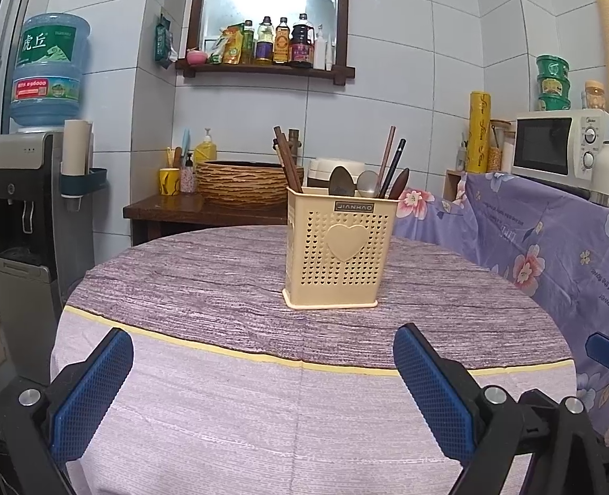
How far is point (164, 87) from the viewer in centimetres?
112.6

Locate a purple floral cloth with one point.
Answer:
[580,262]

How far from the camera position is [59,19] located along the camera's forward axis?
59.1 cm

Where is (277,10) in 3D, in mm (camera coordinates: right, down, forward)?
(-85, -1047, 1162)

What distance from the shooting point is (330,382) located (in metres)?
0.292

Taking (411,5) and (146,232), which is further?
(411,5)

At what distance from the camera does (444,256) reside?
698 mm

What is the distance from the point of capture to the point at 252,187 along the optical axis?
0.979m

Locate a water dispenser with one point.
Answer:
(29,209)

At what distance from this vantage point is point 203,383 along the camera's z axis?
0.266m

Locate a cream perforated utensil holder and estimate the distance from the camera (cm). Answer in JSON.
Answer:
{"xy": [337, 249], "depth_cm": 41.3}

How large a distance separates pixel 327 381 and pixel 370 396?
0.045 metres

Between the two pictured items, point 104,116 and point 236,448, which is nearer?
point 236,448

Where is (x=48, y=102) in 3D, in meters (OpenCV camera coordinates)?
(-0.762, -0.442, 0.682)

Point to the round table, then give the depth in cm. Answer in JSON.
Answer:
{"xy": [209, 421], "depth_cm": 22.4}

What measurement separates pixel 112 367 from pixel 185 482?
143mm

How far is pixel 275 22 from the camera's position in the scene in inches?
45.28

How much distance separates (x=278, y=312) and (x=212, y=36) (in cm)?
132.8

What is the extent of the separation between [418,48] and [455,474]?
1578 mm

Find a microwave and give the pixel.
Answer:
[564,145]

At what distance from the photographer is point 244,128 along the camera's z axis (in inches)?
52.08
